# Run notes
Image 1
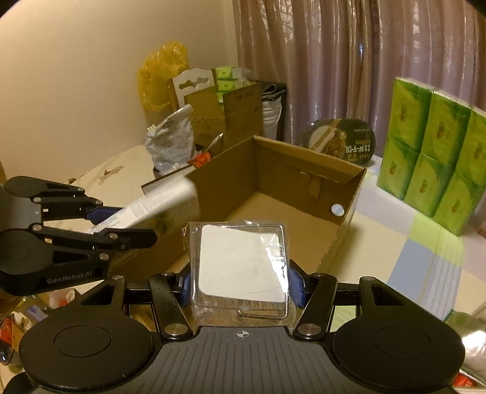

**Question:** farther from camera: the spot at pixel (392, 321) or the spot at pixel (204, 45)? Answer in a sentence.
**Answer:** Measured from the camera, the farther of the spot at pixel (392, 321) and the spot at pixel (204, 45) is the spot at pixel (204, 45).

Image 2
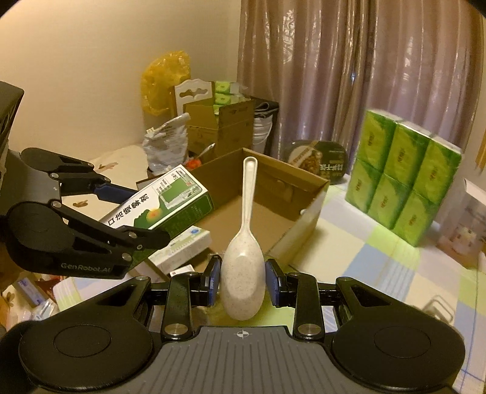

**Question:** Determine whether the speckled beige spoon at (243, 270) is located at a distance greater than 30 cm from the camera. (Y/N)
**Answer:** N

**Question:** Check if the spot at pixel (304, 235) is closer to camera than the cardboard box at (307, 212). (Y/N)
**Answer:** N

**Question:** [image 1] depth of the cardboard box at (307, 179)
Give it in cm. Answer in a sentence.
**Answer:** The camera is separated from the cardboard box at (307, 179) by 33.7 cm.

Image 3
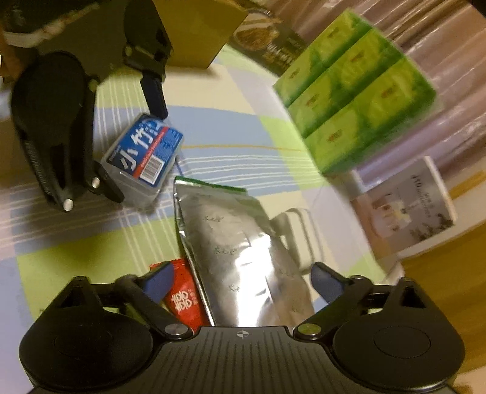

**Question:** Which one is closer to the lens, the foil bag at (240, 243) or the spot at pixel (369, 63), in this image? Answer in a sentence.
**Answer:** Of the foil bag at (240, 243) and the spot at pixel (369, 63), nearest the camera position is the foil bag at (240, 243).

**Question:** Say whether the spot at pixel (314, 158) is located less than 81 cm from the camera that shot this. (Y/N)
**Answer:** Y

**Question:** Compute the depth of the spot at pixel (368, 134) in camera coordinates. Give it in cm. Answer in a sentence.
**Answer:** The distance from the camera to the spot at pixel (368, 134) is 28.8 cm.

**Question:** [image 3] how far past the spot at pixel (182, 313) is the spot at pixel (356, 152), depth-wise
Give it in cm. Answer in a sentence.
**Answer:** The depth of the spot at pixel (356, 152) minus the depth of the spot at pixel (182, 313) comes out to 17.3 cm.

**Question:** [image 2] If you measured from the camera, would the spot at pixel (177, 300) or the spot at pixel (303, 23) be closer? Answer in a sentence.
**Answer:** Comparing the spot at pixel (177, 300) and the spot at pixel (303, 23), the smaller distance from the camera belongs to the spot at pixel (177, 300).

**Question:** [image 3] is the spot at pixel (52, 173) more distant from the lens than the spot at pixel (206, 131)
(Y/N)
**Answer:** N

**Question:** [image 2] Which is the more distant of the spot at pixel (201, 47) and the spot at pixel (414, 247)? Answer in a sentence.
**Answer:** Given the spot at pixel (201, 47) and the spot at pixel (414, 247), the farther one from the lens is the spot at pixel (201, 47).

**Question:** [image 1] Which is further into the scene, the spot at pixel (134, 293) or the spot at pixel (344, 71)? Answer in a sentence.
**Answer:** As for the spot at pixel (134, 293) and the spot at pixel (344, 71), the farther away is the spot at pixel (344, 71).

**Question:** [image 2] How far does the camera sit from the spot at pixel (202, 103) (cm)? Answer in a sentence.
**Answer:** From where the picture was taken, the spot at pixel (202, 103) is about 118.6 cm away.

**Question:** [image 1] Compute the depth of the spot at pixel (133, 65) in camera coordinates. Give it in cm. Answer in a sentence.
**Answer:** The range from the camera to the spot at pixel (133, 65) is 102.1 cm.

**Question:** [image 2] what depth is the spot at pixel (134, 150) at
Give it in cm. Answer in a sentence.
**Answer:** The spot at pixel (134, 150) sits 130.2 cm from the camera.

